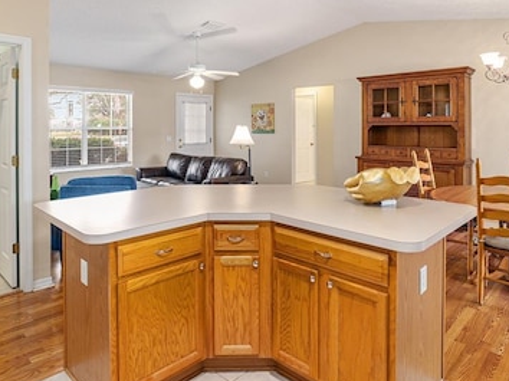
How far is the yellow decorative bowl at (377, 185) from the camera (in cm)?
203.7
